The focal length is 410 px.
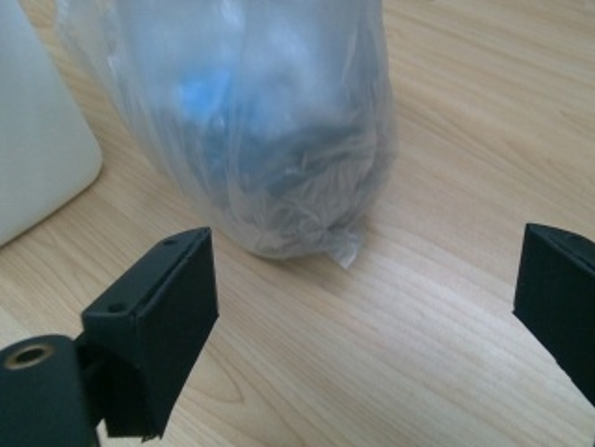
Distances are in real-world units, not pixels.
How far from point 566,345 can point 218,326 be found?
0.169 meters

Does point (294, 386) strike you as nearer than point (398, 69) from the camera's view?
Yes

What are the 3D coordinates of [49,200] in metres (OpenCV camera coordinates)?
(-0.144, -0.014, 0.250)

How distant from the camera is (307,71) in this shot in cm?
15.3

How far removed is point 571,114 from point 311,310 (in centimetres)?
24.7

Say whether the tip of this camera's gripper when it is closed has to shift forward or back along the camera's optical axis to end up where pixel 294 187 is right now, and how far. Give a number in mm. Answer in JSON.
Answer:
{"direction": "forward", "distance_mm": 61}

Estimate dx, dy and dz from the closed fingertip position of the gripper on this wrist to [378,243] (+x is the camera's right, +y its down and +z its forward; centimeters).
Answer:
(2.9, 0.5, 12.5)

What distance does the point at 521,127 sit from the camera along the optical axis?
0.920 feet

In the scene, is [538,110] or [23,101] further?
[538,110]

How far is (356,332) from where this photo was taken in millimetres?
208

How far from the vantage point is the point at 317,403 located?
0.190 metres

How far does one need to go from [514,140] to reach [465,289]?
0.417 ft

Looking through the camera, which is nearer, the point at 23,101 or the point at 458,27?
the point at 23,101

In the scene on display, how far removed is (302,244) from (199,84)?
3.49 inches

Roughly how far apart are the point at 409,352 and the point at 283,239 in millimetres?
86

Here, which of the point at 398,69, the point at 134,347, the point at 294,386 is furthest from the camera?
the point at 398,69

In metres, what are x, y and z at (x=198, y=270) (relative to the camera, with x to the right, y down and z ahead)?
(-0.021, 0.010, 0.091)

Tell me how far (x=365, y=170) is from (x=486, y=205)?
10.5 cm

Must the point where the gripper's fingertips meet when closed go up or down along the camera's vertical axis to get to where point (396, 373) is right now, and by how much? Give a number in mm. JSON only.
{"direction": "down", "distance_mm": 67}

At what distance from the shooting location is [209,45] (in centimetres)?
15.4

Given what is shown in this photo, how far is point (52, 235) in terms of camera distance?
0.826 feet

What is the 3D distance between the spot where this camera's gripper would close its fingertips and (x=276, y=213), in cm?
7.6

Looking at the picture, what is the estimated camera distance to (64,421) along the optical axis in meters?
0.051

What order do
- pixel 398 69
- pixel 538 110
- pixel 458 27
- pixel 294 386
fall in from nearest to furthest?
pixel 294 386
pixel 538 110
pixel 398 69
pixel 458 27

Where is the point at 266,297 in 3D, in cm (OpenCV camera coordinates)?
(-1.6, 4.0, 22.2)

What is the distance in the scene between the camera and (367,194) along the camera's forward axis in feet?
0.667

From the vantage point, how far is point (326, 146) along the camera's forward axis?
164mm
